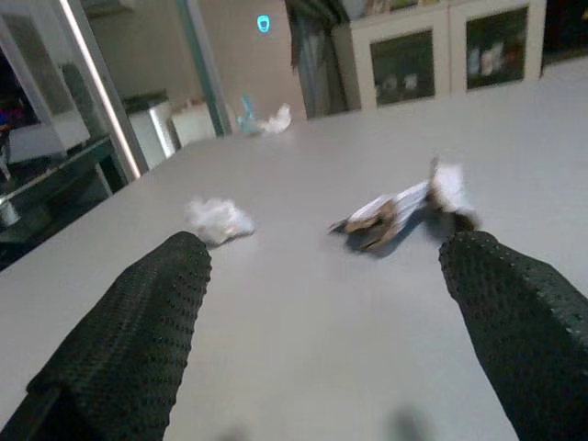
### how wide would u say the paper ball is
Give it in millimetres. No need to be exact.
63

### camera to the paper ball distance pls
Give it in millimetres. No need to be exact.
366

